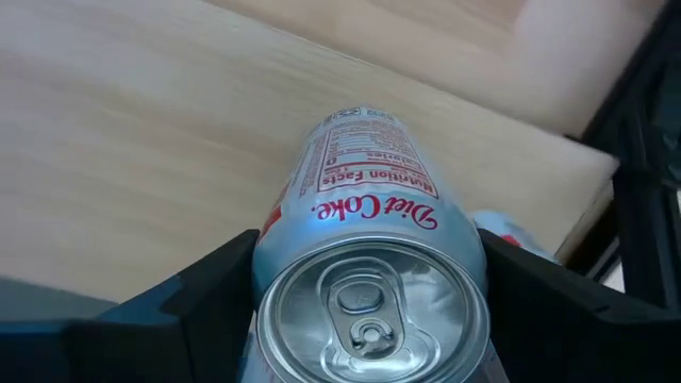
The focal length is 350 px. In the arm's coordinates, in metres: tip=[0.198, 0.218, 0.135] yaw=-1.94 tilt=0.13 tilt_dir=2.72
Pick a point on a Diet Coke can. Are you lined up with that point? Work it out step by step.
Diet Coke can: pixel (366, 270)
Spot straight below the gripper: (370, 250)
Gap right in the picture ≈ -0.002 m
Gap up in the picture ≈ 0.012 m (as if seen from straight overhead; perspective puts the point's pixel below the landing spot)
Picture right, in the arm's axes = (cos(yaw), sin(yaw)) = (cos(-1.94), sin(-1.94)) = (-0.361, -0.933)
Picture up, in the arm's axes = (-sin(yaw), cos(yaw)) = (0.933, -0.361)
Move = gap right × picture right + gap up × picture up = -0.002 × (-0.361, -0.933) + 0.012 × (0.933, -0.361) = (0.012, -0.002) m
Goal = tip + move = (0.198, 0.218) + (0.012, -0.002) = (0.210, 0.216) m
Distance to move = √(0.012² + (-0.002)²) = 0.012 m
Lined up (within 0.02 m)? 0.012 < 0.02, so yes
